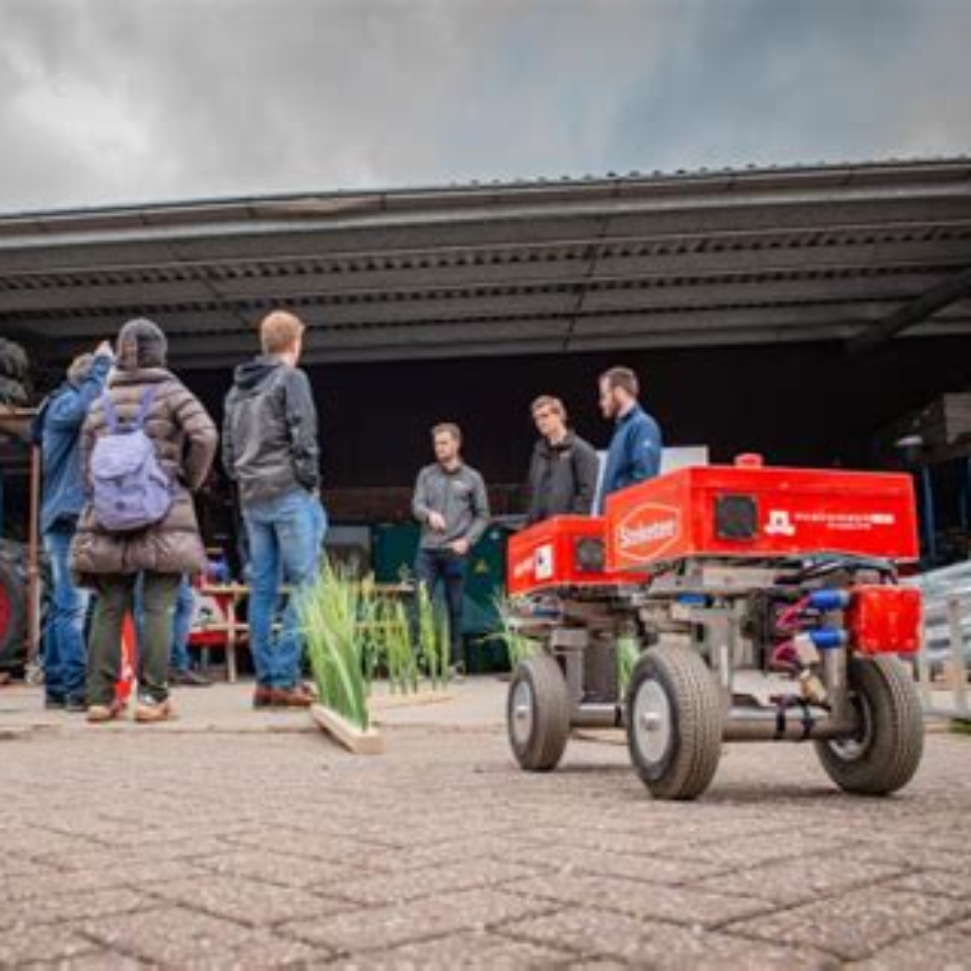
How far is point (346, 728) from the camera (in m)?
3.840
